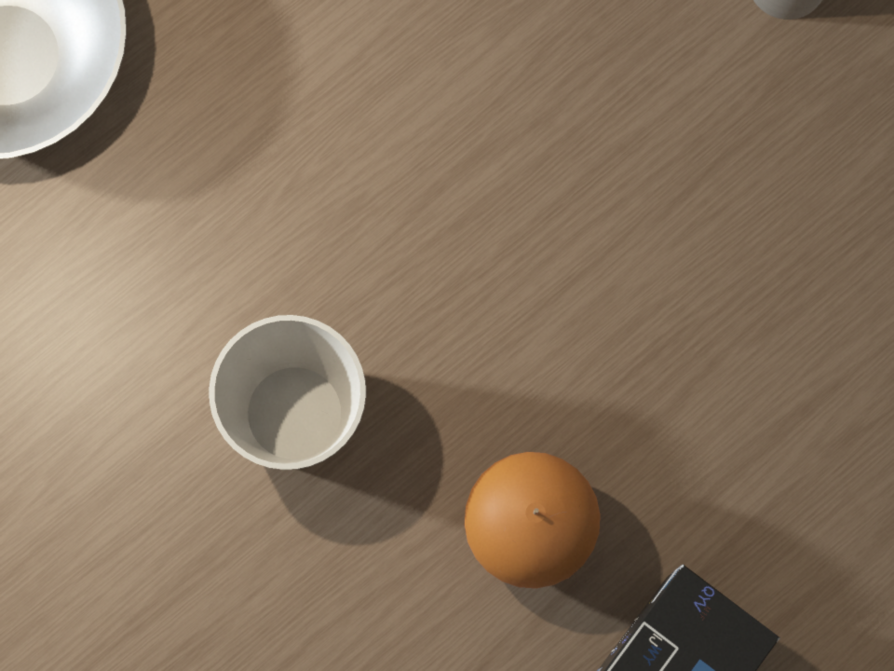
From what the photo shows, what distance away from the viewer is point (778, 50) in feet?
4.323

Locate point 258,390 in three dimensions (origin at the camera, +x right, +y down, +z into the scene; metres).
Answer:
(-0.110, 0.032, 1.267)

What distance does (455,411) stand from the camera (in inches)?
50.03

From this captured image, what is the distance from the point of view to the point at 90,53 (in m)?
1.298

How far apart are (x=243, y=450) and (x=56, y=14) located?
31.1 cm

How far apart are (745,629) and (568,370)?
0.643 feet

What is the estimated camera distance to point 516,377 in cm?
127.5

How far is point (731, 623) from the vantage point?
1171 millimetres

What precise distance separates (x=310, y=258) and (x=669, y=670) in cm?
32.6

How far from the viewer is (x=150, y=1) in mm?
1318

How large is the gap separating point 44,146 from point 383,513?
0.948 ft

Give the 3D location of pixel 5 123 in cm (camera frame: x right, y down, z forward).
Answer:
(-26.4, -12.7, 129.5)

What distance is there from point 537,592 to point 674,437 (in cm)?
12.1

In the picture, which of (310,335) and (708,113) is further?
(708,113)

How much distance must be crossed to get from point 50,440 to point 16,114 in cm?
19.8

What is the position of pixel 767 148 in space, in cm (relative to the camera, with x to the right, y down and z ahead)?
(19.3, -11.3, 130.5)

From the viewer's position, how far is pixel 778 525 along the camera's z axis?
4.135 feet

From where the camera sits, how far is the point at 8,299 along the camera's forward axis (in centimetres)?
128.0

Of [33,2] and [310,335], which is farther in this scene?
[33,2]

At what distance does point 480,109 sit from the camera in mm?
1307
